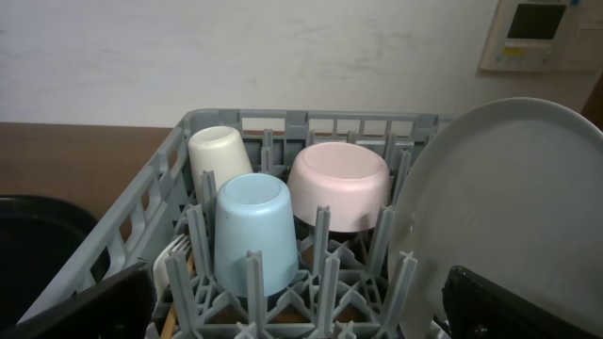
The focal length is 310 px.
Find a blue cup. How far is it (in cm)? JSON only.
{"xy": [254, 213], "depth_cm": 22.0}
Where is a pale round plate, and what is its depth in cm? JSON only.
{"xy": [499, 207], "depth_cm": 20.3}
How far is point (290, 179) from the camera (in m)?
0.324
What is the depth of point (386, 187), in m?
0.307
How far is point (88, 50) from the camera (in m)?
0.551
